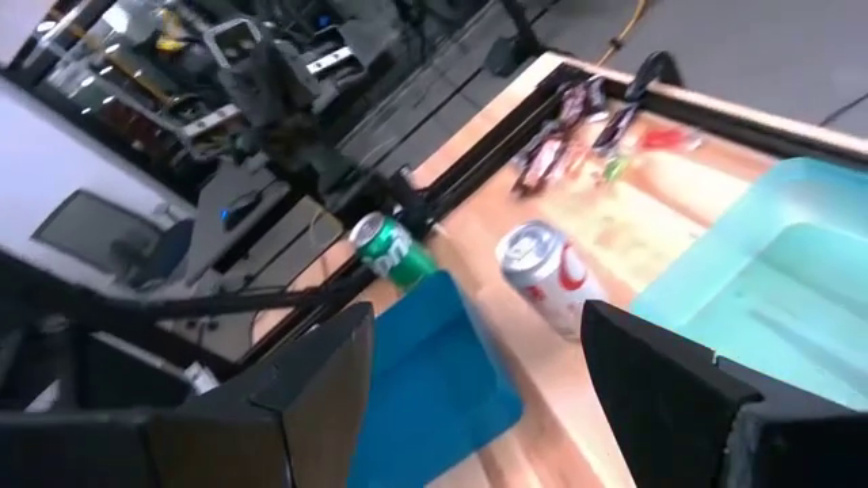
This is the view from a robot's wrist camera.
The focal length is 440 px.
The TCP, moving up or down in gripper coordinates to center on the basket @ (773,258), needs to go 8.5 cm down.
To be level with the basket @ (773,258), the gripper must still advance 24.7 cm.
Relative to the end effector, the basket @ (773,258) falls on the right.
